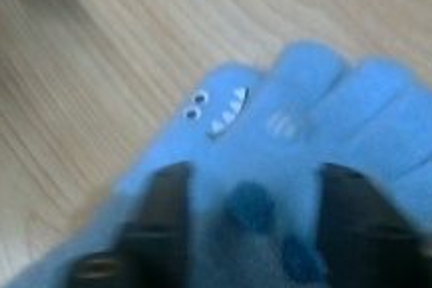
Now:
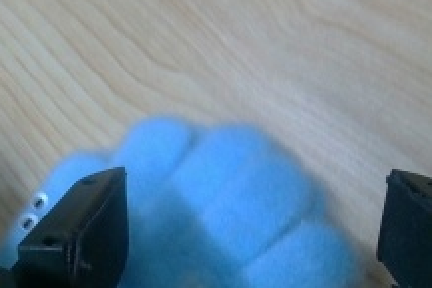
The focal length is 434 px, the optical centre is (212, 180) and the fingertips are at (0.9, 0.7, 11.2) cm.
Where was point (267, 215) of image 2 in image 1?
[423, 137]
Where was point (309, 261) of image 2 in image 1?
out of view
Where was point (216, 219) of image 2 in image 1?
[374, 133]
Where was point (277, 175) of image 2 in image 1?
out of view
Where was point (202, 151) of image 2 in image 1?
[358, 77]
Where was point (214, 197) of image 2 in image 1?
[373, 115]
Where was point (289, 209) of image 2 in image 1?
out of view
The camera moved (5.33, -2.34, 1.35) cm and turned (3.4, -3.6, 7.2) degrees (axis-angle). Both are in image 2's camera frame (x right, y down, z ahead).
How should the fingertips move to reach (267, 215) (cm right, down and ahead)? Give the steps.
Match in image 1: (423, 137)
Lens distortion: small
Corrected for the turn = (423, 137) rotated by (-3.4, 3.6, -7.2) degrees = (451, 133)
Disparity in x = 451 − 267 = 184 px
Pixels from centre = 451 − 212 = 239 px
Depth = (focal length × move right − pixels from centre × move ahead) / disparity = (434 × 5.33 − 239 × 1.35) / 184 = (2313.22 − 322.65) / 184 = 1990.57 / 184 = 10.8 cm
Right of the camera = (x − centre x) × depth / focal length = (267 − 212) × 10.8 / 434 = 1.4 cm
Down from the camera = (y − centre y) × depth / focal length = (215 − 180) × 10.8 / 434 = 0.9 cm
From the fingertips = (right, down, depth) − fingertips = (1.4, 0.9, 10.8) − (0.9, 0.7, 11.2) = (0.5, 0.2, -0.4) cm
Is that point where the fingertips would close? yes
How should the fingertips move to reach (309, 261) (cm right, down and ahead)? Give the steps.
Match in image 1: out of view, so can't triangulate
Depth ≈ 10.4 cm
Right of the camera = (x − centre x) × depth / focal length = (309 − 212) × 10.4 / 434 = 2.3 cm
Down from the camera = (y − centre y) × depth / focal length = (261 − 180) × 10.4 / 434 = 1.9 cm
From the fingertips = (right, down, depth) − fingertips = (2.3, 1.9, 10.4) − (0.9, 0.7, 11.2) = (1.4, 1.2, -0.8) cm
Is that point where the fingertips would close? yes
